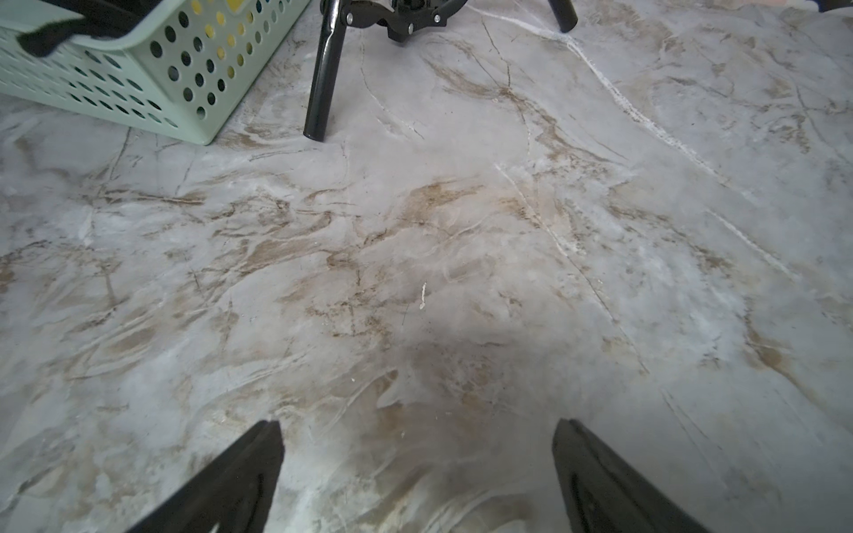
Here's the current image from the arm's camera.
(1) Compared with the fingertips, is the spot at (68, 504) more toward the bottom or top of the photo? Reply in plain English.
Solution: The spot at (68, 504) is closer to the bottom edge than the fingertips.
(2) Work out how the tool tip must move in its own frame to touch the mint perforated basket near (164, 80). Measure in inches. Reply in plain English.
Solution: You'd move 6.6 inches to the left, 4.0 inches up and 6.2 inches forward.
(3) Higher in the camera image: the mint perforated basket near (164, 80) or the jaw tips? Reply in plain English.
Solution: The mint perforated basket near (164, 80) is higher in the camera image.
